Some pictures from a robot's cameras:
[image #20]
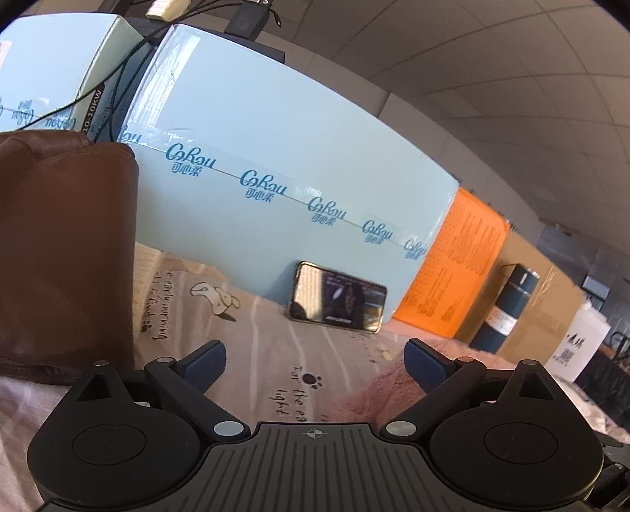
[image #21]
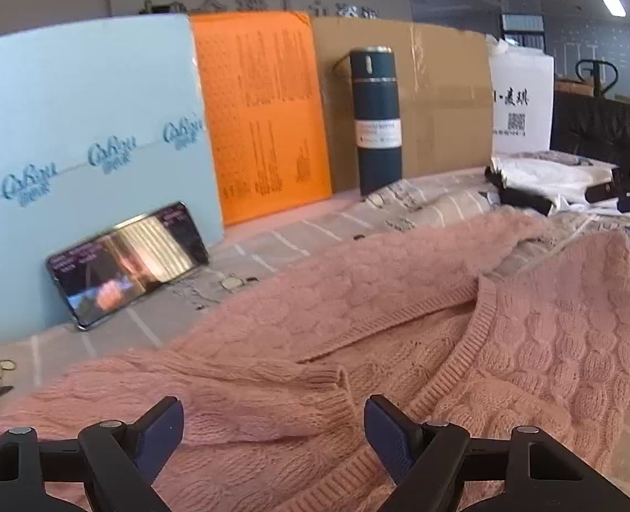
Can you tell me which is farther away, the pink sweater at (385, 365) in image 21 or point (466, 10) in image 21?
point (466, 10) in image 21
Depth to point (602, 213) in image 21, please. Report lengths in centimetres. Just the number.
47.2
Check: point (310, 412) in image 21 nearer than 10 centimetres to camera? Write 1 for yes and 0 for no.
0
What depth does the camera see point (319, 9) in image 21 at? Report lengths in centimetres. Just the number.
449.7
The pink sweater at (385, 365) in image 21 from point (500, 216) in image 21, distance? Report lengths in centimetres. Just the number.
29.7
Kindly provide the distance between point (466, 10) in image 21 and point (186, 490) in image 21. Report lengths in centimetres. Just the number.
676.4
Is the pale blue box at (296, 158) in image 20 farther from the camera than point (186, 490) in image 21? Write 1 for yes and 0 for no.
1
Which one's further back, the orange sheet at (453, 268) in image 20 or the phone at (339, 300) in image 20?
orange sheet
